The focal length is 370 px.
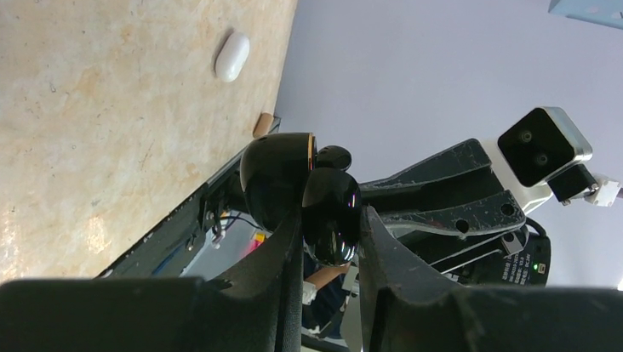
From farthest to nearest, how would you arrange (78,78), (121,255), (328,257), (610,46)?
1. (610,46)
2. (121,255)
3. (78,78)
4. (328,257)

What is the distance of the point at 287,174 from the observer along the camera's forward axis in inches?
5.56

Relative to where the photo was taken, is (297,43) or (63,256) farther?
(297,43)

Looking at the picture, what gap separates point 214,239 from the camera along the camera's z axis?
24.78 inches

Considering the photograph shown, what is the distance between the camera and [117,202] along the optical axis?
1.090 feet

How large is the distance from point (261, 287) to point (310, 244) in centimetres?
6.1

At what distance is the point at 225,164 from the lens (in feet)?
1.94

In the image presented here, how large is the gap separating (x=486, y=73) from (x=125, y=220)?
2.344 feet

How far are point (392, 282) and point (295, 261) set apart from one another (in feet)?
0.11

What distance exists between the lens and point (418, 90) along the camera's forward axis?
0.79 m

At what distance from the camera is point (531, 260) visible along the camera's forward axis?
272 mm

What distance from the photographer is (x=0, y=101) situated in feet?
0.65

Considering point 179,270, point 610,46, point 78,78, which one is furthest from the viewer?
point 610,46

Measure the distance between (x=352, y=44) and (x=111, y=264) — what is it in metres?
0.62

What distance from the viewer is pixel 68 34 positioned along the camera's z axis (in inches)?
8.84

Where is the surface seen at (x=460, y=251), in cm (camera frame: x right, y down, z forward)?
(9.1, 4.6, 22.2)

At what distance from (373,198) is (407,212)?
21 mm

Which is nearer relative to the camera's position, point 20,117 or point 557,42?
point 20,117

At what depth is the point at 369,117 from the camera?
0.83 metres

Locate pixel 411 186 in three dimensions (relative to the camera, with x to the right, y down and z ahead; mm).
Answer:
(58, 6, 210)

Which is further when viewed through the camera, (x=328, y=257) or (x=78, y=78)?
(x=78, y=78)

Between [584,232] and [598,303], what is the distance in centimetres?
101.8

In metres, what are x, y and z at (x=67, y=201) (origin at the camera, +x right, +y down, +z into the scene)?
(-0.172, 0.018, 0.270)
